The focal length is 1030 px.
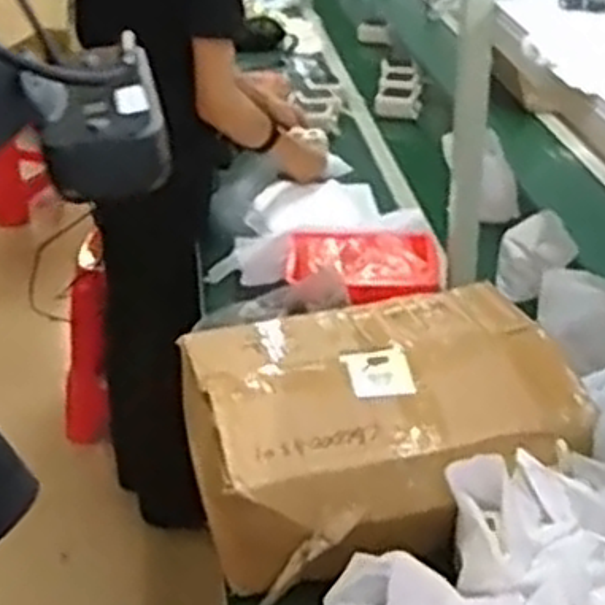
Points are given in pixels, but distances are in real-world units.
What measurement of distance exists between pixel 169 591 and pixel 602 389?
1179 mm

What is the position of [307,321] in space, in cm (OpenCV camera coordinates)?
(0.6, 2.4, 131.3)

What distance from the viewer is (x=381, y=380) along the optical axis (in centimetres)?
116.8

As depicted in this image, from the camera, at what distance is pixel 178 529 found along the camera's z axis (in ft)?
7.16

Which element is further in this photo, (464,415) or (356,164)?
(356,164)

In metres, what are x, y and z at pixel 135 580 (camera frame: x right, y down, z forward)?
(-0.330, 0.551, 2.112)

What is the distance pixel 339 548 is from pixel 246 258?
0.70 m

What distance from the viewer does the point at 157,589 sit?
6.879 feet

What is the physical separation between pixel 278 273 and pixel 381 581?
720 millimetres

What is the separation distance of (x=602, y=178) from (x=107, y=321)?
3.836 feet

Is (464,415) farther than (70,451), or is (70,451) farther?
(70,451)

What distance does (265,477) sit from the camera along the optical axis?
106.9 cm

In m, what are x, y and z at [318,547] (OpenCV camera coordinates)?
(0.017, 0.248, 1.068)

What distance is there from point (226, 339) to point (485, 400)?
33.0cm

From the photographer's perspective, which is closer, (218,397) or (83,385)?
(218,397)

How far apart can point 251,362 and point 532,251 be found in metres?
0.57

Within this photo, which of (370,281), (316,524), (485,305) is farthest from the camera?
(370,281)

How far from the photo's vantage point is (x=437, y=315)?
1302 mm

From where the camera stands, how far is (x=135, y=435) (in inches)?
89.14

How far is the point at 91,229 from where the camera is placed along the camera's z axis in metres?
2.32

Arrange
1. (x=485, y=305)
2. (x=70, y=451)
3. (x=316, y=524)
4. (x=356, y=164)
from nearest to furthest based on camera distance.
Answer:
(x=316, y=524), (x=485, y=305), (x=356, y=164), (x=70, y=451)

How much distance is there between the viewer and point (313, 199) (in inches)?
74.05

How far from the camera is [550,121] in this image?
229.0 centimetres
